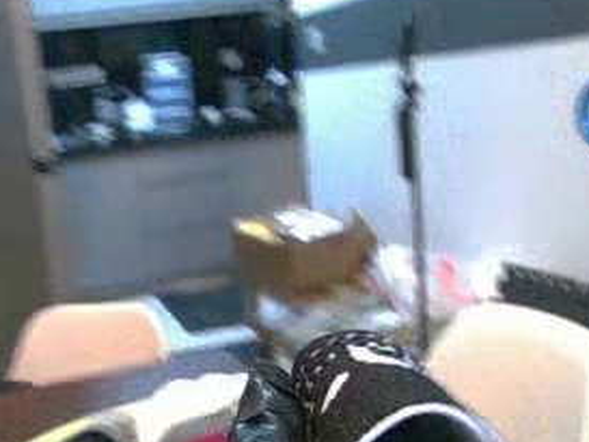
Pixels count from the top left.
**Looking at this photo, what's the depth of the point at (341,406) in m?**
0.081 m

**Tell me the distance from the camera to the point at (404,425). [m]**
0.075 m

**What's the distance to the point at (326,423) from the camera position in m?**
0.081 m

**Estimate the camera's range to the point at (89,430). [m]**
0.476 m

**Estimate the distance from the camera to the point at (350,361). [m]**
0.088 m

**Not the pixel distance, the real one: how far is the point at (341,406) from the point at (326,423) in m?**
0.002 m

